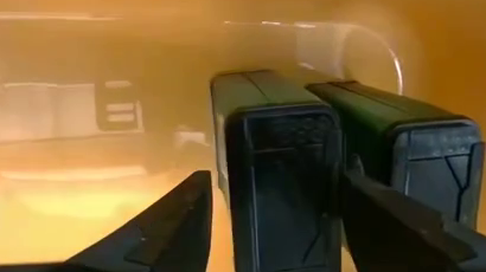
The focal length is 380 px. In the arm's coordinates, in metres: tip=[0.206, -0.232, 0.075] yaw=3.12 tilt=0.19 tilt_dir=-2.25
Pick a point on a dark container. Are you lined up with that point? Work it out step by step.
Dark container: at (280, 196)
Spot straight below the gripper: (282, 186)
Offset right in the picture ~ -0.001 m
Offset up in the picture ~ -0.001 m
Picture right, in the arm's axes = (cos(yaw), sin(yaw)) = (cos(3.12), sin(3.12)) = (-1.000, 0.022)
Picture up, in the arm's axes = (-sin(yaw), cos(yaw)) = (-0.022, -1.000)
Move = offset right * picture right + offset up * picture up = -0.001 * (-1.000, 0.022) + (-0.001) * (-0.022, -1.000) = (0.001, 0.001) m
Target = tip + move = (0.206, -0.232) + (0.001, 0.001) = (0.207, -0.231) m
Distance to move = sqrt(0.001**2 + 0.001**2) = 0.001 m
Lined up (within 0.02 m)? 0.001 < 0.02, so yes
